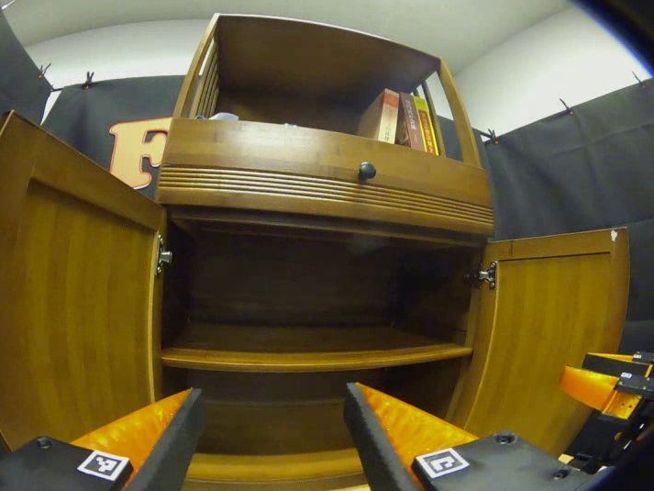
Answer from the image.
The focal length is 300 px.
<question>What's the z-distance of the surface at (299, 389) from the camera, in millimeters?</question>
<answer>It's 746 mm away.</answer>
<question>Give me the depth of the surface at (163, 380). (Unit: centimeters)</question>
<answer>Looks like 33.2 cm.</answer>
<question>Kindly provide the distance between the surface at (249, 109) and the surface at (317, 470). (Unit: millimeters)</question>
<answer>About 1058 mm apart.</answer>
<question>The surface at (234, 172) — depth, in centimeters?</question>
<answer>Around 35.5 cm.</answer>
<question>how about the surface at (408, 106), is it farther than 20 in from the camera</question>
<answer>yes</answer>
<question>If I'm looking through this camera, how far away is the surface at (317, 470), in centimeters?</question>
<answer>43.0 cm.</answer>
